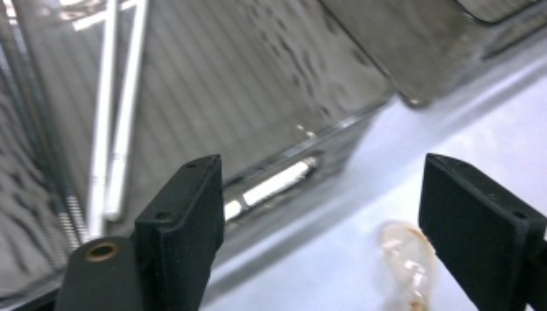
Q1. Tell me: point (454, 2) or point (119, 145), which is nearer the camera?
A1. Point (454, 2).

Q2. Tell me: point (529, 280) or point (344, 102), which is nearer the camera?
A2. Point (529, 280).

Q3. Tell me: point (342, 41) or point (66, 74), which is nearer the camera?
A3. Point (342, 41).

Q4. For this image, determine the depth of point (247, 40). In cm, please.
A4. ~23.7 cm.

